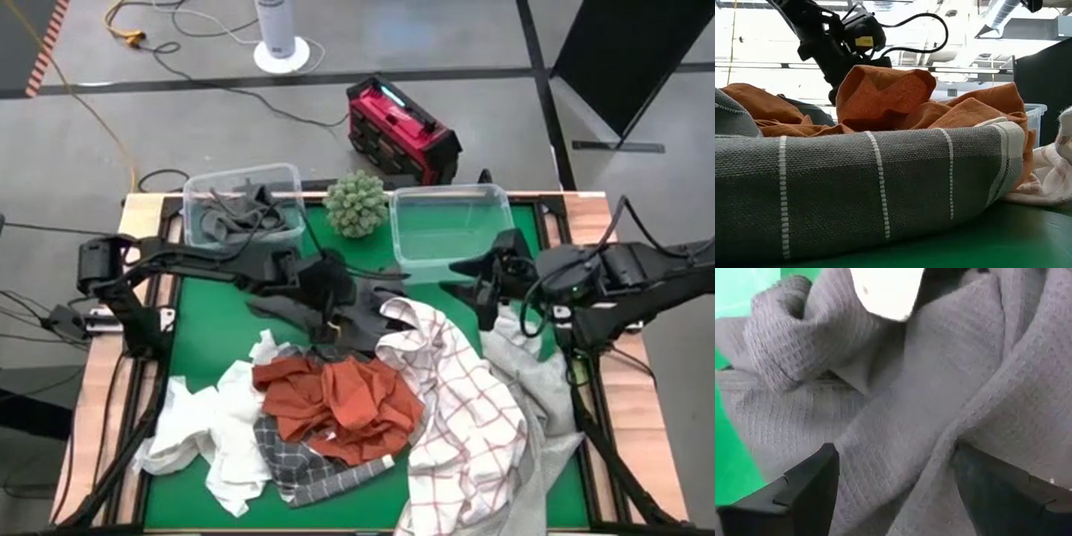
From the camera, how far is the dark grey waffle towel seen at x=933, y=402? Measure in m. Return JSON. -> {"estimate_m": 0.118}
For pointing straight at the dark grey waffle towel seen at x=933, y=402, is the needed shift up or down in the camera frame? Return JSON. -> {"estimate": "up"}
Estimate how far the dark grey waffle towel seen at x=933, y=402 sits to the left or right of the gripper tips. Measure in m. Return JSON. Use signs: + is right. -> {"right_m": 0.018}
